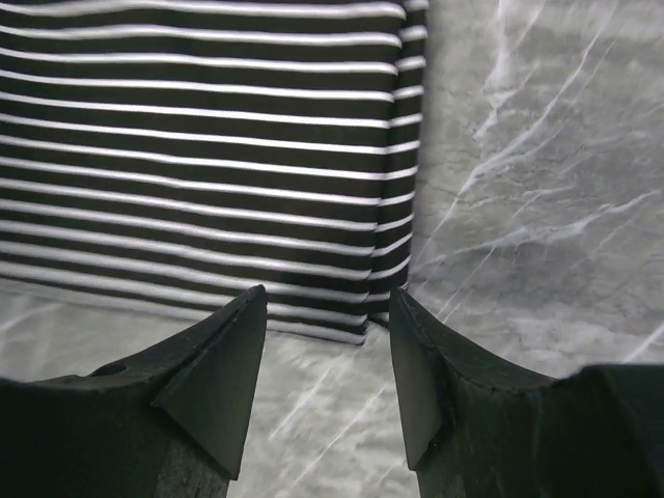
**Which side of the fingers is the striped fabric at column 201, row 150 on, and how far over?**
The off-center distance of the striped fabric from the gripper centerline is 57 mm to the left.

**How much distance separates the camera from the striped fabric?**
The striped fabric has a depth from the camera of 182 mm.

